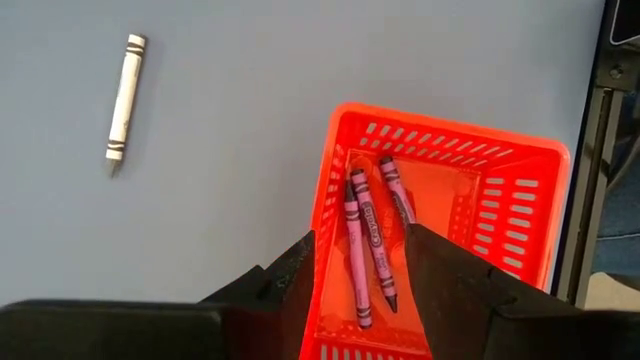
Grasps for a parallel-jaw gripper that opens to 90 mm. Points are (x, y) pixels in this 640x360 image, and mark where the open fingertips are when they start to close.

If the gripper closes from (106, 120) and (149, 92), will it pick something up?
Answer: No

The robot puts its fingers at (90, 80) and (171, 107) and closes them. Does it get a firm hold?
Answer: Yes

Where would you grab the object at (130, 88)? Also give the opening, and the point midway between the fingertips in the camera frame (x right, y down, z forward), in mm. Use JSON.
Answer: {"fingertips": [[105, 95], [152, 105]], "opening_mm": 30, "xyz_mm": [-122, -52, 202]}

